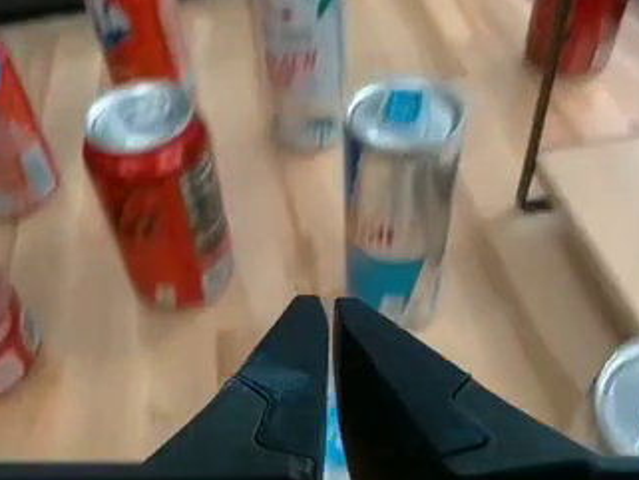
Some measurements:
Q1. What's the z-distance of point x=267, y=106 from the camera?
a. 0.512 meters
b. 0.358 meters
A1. a

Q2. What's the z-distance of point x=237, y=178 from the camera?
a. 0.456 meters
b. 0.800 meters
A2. a

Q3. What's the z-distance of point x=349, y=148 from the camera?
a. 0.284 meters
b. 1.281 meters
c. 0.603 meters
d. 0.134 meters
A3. a

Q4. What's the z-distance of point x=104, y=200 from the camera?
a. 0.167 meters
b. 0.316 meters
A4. b

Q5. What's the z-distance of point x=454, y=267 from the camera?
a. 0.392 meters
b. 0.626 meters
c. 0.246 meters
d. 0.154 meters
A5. a

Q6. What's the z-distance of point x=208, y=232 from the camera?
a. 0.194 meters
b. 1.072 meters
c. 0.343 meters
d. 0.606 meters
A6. c

